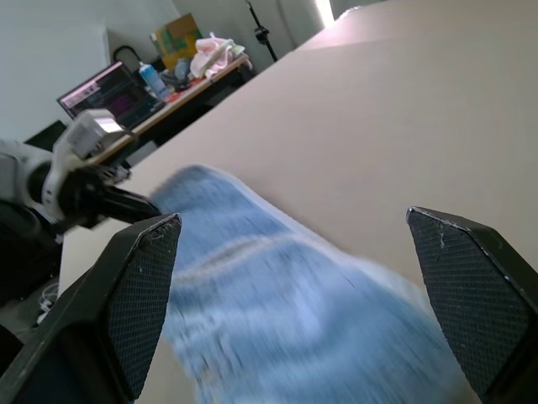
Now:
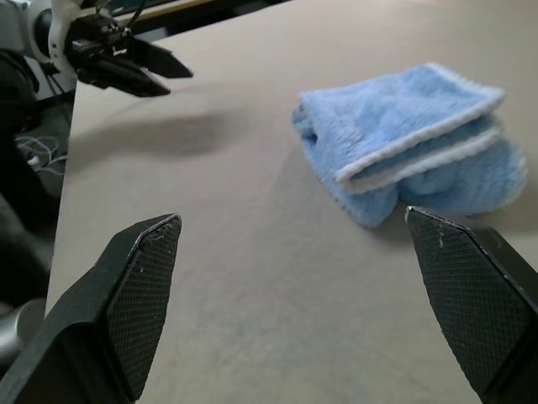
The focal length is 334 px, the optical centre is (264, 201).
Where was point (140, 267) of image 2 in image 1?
on the gripper
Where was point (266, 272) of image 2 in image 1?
out of view
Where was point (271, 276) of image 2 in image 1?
out of view
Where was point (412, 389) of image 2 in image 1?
out of view
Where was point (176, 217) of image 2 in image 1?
on the gripper
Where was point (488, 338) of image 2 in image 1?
on the gripper
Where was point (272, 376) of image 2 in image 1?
out of view
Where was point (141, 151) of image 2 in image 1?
hidden
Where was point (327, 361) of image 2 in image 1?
out of view
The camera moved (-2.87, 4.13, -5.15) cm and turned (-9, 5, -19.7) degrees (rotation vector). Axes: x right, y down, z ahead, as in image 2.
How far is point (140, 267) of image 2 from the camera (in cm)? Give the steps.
In image 1: it moves with the camera, so can't triangulate
Depth by eye ~ 7.1 cm
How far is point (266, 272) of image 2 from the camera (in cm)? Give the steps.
In image 1: out of view, so can't triangulate
Depth by eye ~ 20.3 cm
